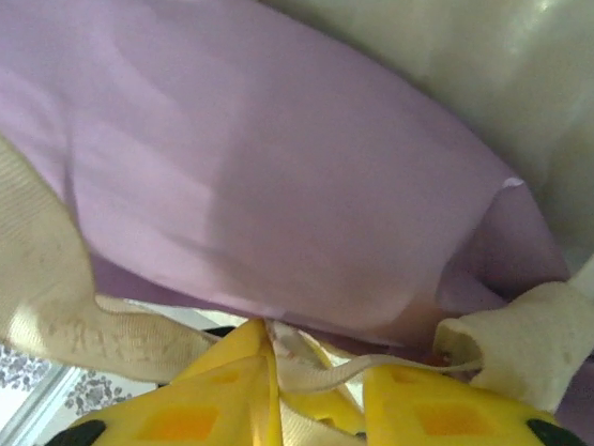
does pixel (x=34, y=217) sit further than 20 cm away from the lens No.
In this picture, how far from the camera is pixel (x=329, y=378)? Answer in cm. 9.4 cm.
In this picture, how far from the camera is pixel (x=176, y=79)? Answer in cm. 7.7 cm.
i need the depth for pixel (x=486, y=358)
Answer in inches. 2.6 in.
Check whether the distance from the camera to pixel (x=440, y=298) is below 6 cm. No.
